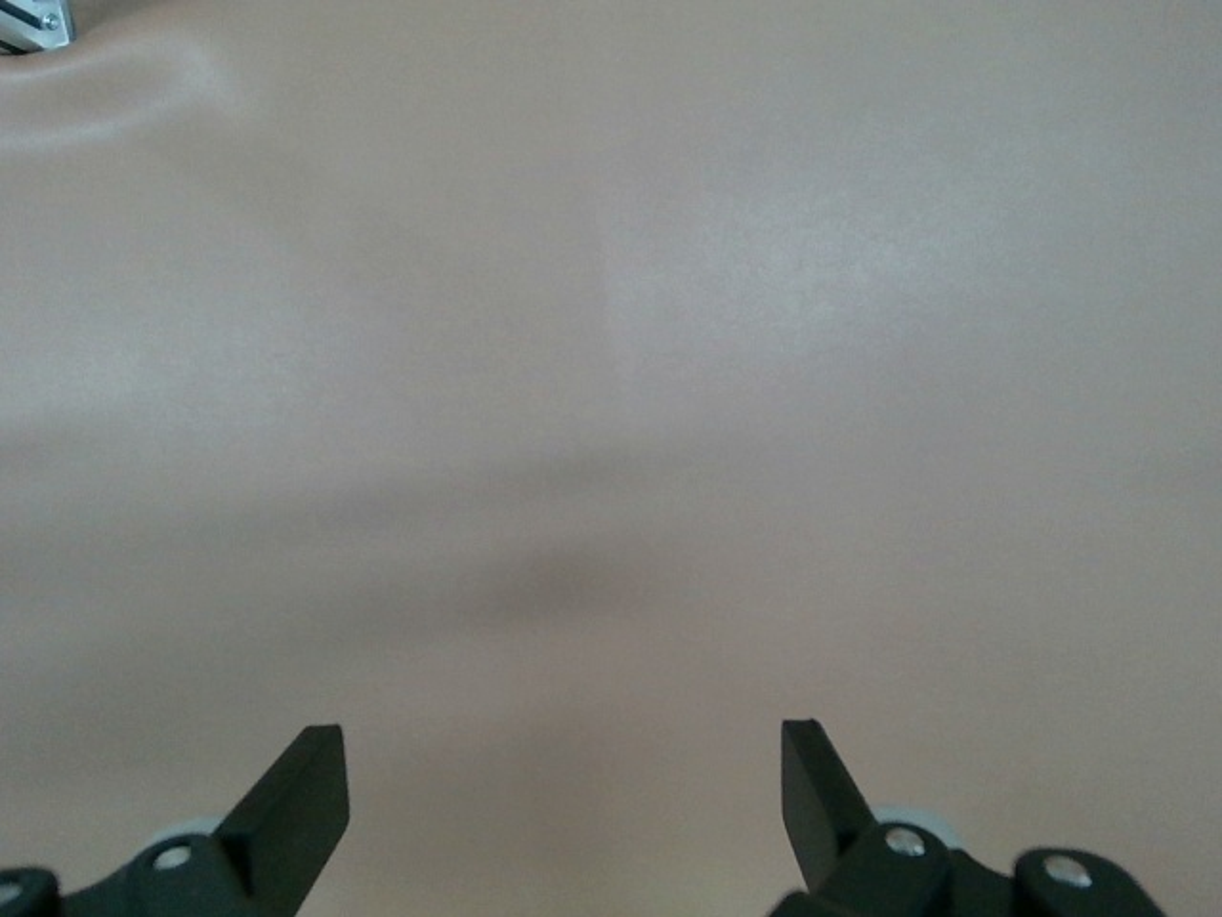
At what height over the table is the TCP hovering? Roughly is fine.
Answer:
The drop is 18 inches.
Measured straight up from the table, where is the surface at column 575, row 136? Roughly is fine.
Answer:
It's 0 inches up.
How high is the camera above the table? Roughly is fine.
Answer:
It's 24 inches up.
